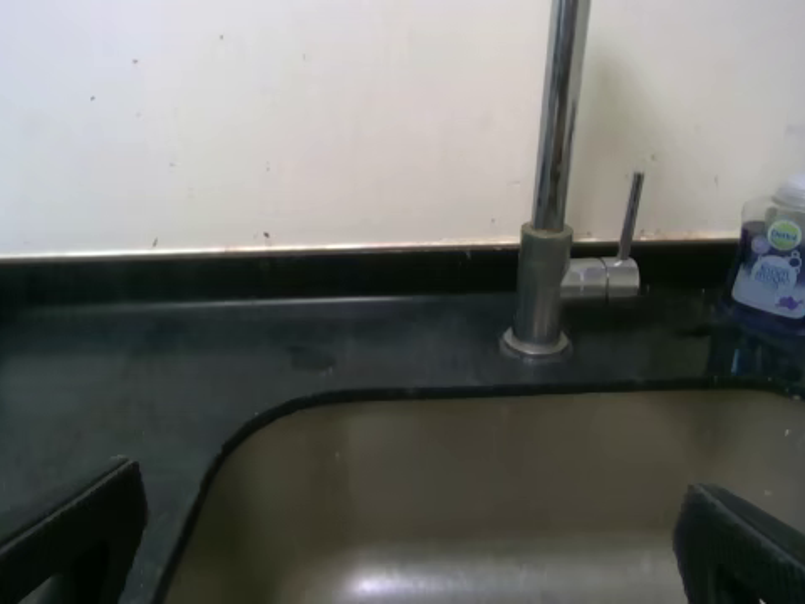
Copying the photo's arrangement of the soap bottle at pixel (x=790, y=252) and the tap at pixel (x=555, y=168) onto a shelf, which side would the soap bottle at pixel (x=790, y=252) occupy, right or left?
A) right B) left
A
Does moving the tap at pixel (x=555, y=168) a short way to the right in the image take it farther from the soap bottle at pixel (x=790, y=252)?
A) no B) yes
A
